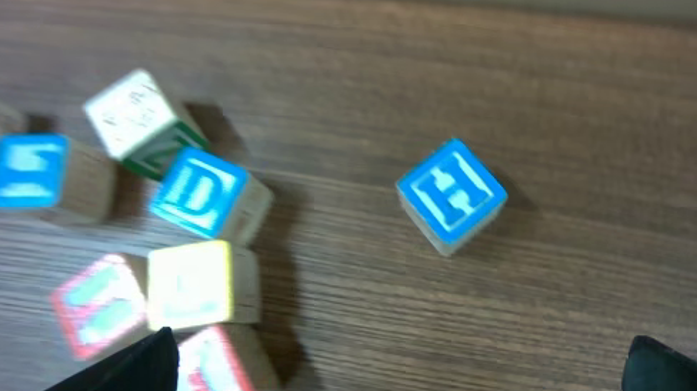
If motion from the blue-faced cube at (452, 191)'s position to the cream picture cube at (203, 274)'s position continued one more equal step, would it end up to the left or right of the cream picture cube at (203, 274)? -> Left.
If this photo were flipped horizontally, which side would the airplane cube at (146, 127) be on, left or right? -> Right.
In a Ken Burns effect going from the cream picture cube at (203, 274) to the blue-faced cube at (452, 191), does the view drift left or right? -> Right.
